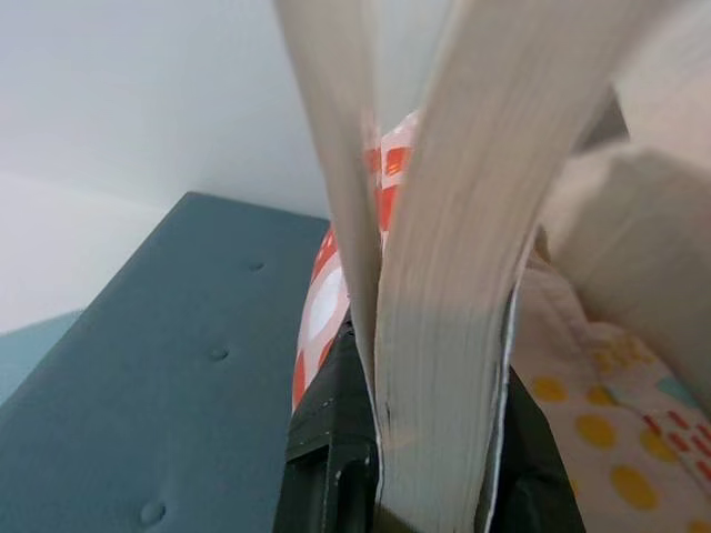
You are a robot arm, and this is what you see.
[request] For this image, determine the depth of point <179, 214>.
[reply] It's about 90.9 centimetres away.
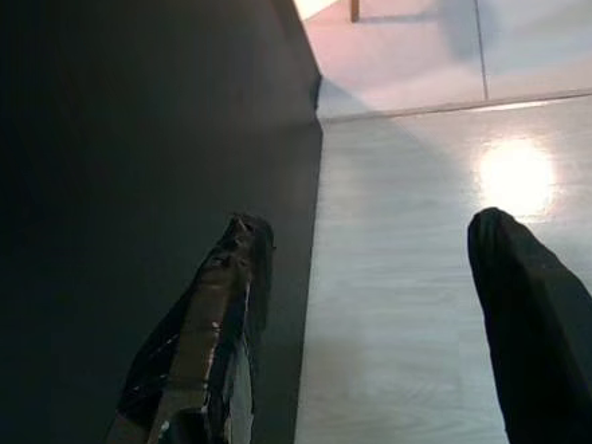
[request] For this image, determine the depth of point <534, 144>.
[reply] It's about 92.7 centimetres away.
